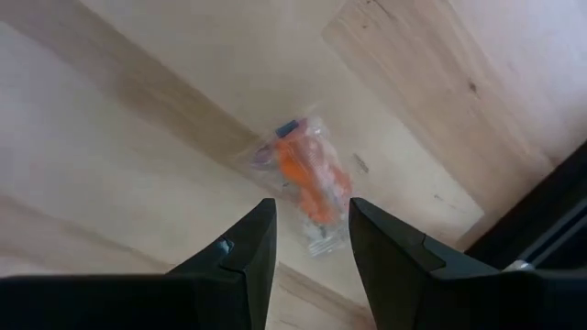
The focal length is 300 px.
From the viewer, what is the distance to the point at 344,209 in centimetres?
14.5

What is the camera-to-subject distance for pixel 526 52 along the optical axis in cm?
13.2

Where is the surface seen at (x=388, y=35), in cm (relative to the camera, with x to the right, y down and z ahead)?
(3.7, -5.0, 11.6)

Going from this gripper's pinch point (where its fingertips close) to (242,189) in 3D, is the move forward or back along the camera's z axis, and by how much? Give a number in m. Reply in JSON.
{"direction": "forward", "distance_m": 0.020}

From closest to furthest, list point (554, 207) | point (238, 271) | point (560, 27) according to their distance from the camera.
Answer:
1. point (238, 271)
2. point (560, 27)
3. point (554, 207)

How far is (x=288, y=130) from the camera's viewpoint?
0.402 ft

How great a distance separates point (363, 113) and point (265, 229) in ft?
0.236

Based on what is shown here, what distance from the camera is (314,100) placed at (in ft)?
0.394

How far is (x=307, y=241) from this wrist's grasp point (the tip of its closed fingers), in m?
0.044

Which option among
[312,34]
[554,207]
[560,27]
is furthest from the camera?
[554,207]

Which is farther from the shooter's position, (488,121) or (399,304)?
(488,121)

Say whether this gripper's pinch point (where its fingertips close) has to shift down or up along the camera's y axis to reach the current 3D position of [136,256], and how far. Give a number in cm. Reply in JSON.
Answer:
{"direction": "down", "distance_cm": 2.2}

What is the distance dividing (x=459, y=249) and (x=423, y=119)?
0.090 meters

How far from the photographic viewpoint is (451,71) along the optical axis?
12.8 cm

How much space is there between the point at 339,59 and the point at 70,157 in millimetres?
107

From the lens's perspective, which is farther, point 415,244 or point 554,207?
point 554,207

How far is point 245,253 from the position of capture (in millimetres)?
66

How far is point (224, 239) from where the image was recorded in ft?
0.238

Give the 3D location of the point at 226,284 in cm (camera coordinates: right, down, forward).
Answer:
(-1.0, 1.8, 4.5)

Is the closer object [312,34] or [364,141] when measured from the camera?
[312,34]

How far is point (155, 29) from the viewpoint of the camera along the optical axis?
0.099 metres

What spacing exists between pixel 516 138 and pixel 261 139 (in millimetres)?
130

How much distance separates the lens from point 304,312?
16.7 cm

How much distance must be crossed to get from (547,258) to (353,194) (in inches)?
5.00

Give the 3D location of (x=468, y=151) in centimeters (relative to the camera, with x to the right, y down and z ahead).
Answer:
(8.7, -0.6, 14.7)

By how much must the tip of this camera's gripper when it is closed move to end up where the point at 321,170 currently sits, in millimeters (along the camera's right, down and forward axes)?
(2, -15, 23)

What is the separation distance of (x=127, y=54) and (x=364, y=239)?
99 millimetres
